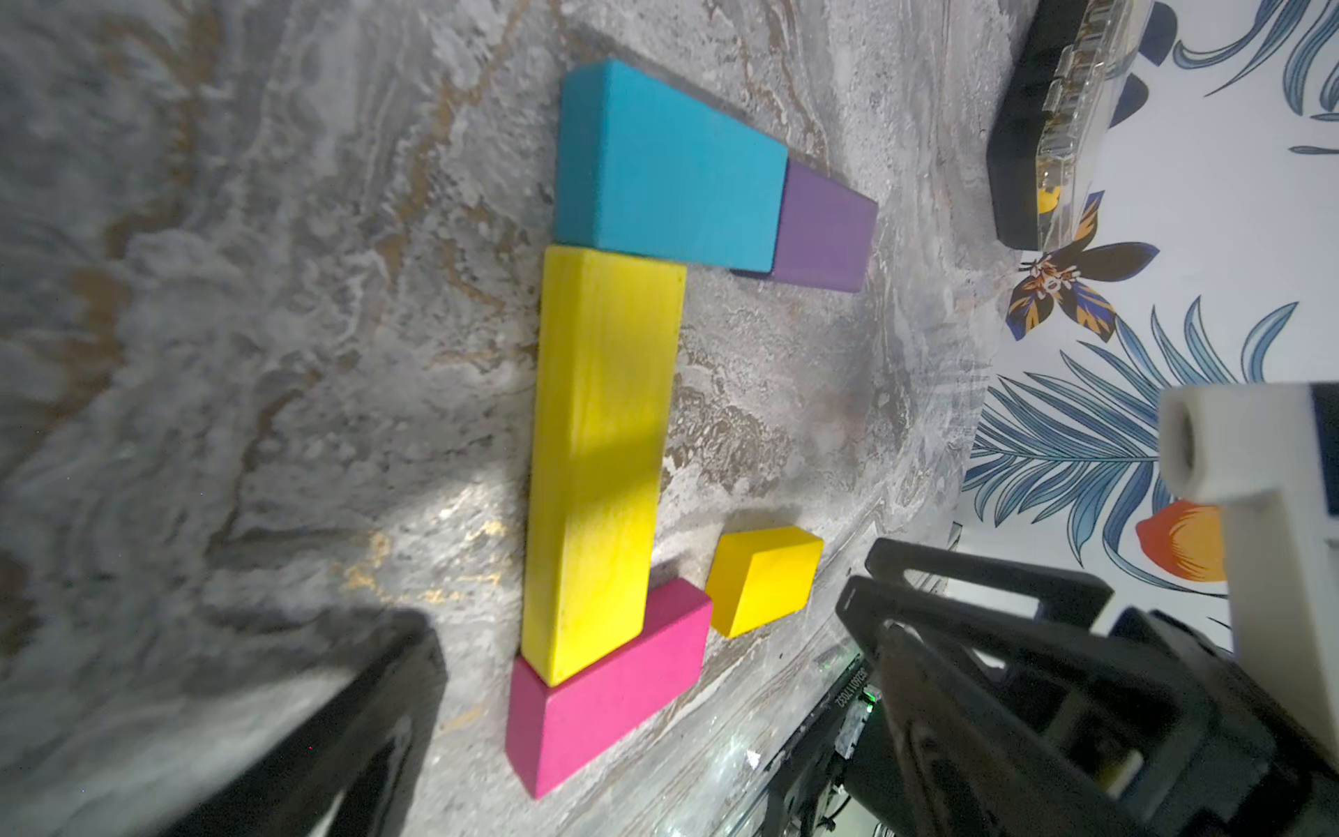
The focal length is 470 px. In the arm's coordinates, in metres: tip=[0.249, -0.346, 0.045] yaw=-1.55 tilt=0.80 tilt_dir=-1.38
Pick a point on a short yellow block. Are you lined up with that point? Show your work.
Short yellow block: at (764, 565)
Going straight down, the gripper lands at: (597, 607)
Error right in the image ≈ 0.071 m
Error up in the image ≈ -0.027 m (measured in the arm's xy plane; from this camera angle, the point appears above the landing spot)
Image right, in the arm's axes = (cos(yaw), sin(yaw)) = (cos(-1.55), sin(-1.55)) = (0.021, -1.000)
Image up, in the arm's axes = (-sin(yaw), cos(yaw)) = (1.000, 0.021)
Move = error right × image right + error up × image up = 0.071 × (0.021, -1.000) + (-0.027) × (1.000, 0.021) = (-0.026, -0.072) m
Target = tip + move = (0.249, -0.346) + (-0.026, -0.072) = (0.223, -0.418) m
Distance to move = √((-0.026)² + (-0.072)²) = 0.077 m
Lined up (within 0.02 m)? 0.077 ≥ 0.02, so no
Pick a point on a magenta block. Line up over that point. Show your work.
Magenta block: at (569, 719)
Going straight down, the gripper lands at: (597, 607)
Error right in the image ≈ -0.010 m
Error up in the image ≈ -0.025 m
Image right, in the arm's axes = (cos(yaw), sin(yaw)) = (cos(-1.55), sin(-1.55)) = (0.021, -1.000)
Image up, in the arm's axes = (-sin(yaw), cos(yaw)) = (1.000, 0.021)
Move = error right × image right + error up × image up = -0.010 × (0.021, -1.000) + (-0.025) × (1.000, 0.021) = (-0.025, 0.009) m
Target = tip + move = (0.249, -0.346) + (-0.025, 0.009) = (0.224, -0.337) m
Distance to move = √((-0.025)² + 0.009²) = 0.027 m
Lined up before the move (within 0.02 m)? 0.027 ≥ 0.02, so no
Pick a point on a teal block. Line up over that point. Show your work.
Teal block: at (671, 178)
Going straight down, the gripper lands at: (597, 607)
Error right in the image ≈ 0.023 m
Error up in the image ≈ 0.087 m
Image right, in the arm's axes = (cos(yaw), sin(yaw)) = (cos(-1.55), sin(-1.55)) = (0.021, -1.000)
Image up, in the arm's axes = (-sin(yaw), cos(yaw)) = (1.000, 0.021)
Move = error right × image right + error up × image up = 0.023 × (0.021, -1.000) + 0.087 × (1.000, 0.021) = (0.087, -0.021) m
Target = tip + move = (0.249, -0.346) + (0.087, -0.021) = (0.336, -0.367) m
Distance to move = √(0.087² + (-0.021)²) = 0.089 m
Lined up before the move (within 0.02 m)? 0.089 ≥ 0.02, so no
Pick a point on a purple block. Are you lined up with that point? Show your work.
Purple block: at (825, 231)
Going straight down, the gripper lands at: (597, 607)
Error right in the image ≈ 0.089 m
Error up in the image ≈ 0.076 m
Image right, in the arm's axes = (cos(yaw), sin(yaw)) = (cos(-1.55), sin(-1.55)) = (0.021, -1.000)
Image up, in the arm's axes = (-sin(yaw), cos(yaw)) = (1.000, 0.021)
Move = error right × image right + error up × image up = 0.089 × (0.021, -1.000) + 0.076 × (1.000, 0.021) = (0.078, -0.087) m
Target = tip + move = (0.249, -0.346) + (0.078, -0.087) = (0.327, -0.433) m
Distance to move = √(0.078² + (-0.087)²) = 0.117 m
Lined up (within 0.02 m)? 0.117 ≥ 0.02, so no
